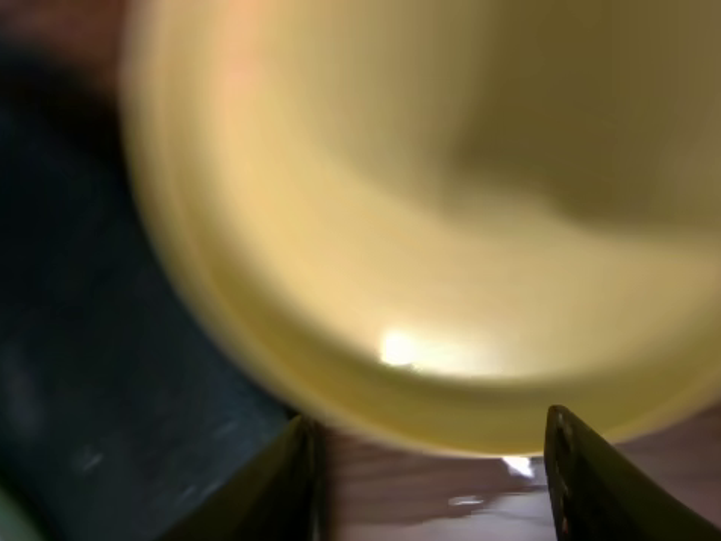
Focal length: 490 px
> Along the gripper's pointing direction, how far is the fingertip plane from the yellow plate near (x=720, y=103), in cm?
6.3 cm
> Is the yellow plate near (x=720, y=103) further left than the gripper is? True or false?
false
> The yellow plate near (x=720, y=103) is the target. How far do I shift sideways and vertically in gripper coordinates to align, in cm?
right by 7.9 cm and up by 5.8 cm
